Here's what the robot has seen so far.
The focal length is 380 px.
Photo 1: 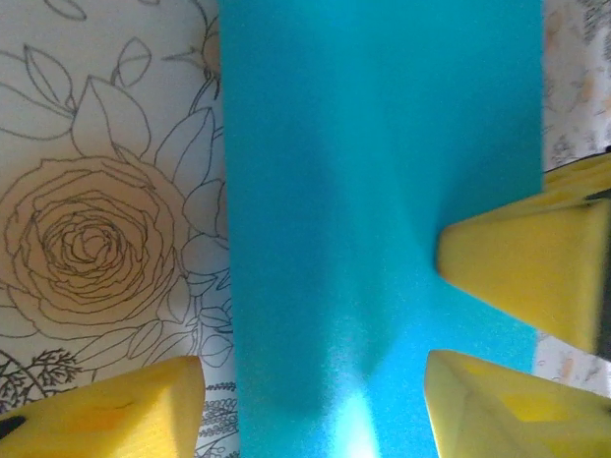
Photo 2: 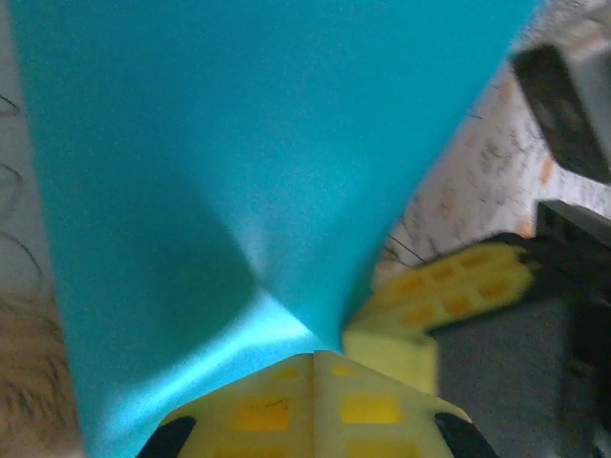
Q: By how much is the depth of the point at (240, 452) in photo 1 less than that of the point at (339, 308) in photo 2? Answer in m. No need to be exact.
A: 0.03 metres.
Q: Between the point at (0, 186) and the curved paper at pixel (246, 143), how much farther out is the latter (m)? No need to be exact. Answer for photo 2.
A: 0.03 metres.
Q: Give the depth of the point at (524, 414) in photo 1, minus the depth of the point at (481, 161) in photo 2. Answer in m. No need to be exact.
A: -0.11 metres.
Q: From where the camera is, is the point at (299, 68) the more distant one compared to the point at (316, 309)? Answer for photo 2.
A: No.
